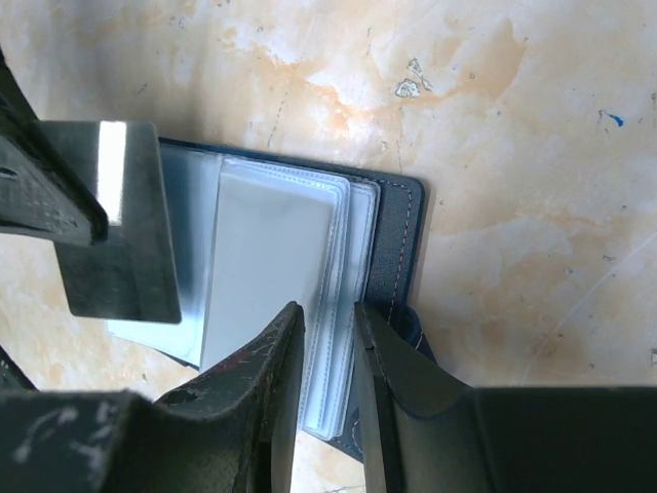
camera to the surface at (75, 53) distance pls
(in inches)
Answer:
The surface at (75, 53) sits about 9.6 inches away.
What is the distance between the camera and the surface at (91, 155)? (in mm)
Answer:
I'd say 175 millimeters.
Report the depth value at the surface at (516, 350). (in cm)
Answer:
Depth: 12.8 centimeters.
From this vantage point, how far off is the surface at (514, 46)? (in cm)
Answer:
12.0 centimeters or so.
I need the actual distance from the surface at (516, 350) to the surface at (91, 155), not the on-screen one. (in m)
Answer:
Around 0.168 meters, point to point.
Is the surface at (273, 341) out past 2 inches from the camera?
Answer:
Yep
